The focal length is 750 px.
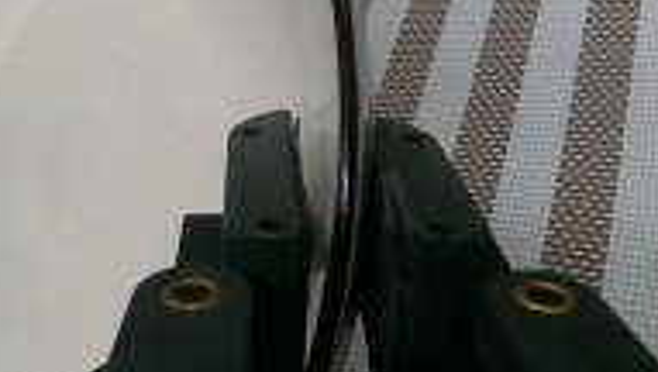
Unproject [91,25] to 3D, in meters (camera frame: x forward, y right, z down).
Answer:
(0.165, -0.054, -0.037)

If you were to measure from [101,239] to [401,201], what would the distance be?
0.324 feet

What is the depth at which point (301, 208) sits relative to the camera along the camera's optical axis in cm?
8.2

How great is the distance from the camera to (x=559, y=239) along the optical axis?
15.2cm

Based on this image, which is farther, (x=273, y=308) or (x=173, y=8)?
(x=173, y=8)

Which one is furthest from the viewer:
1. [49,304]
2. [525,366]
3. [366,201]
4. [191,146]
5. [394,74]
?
[394,74]

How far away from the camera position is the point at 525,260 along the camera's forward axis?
152mm

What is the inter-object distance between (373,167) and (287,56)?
3.5 centimetres

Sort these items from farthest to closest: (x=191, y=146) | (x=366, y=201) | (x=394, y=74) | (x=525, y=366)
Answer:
1. (x=394, y=74)
2. (x=191, y=146)
3. (x=366, y=201)
4. (x=525, y=366)

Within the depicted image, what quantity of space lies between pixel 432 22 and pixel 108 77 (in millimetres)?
85

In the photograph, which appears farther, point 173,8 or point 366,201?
point 173,8

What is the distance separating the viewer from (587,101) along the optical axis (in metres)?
0.169

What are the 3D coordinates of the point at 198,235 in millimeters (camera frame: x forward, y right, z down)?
(87, -15, 6)

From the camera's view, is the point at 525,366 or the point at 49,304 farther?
the point at 49,304

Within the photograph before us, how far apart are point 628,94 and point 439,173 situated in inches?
3.76

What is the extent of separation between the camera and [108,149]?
16.2cm

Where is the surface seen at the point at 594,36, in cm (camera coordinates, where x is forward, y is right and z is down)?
(17.9, 6.1, -3.5)

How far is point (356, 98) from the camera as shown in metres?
0.084

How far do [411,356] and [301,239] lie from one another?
0.053 feet

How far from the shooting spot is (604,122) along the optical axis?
16.5 cm

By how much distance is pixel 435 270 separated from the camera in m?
0.075

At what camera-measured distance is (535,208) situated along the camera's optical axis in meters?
0.157
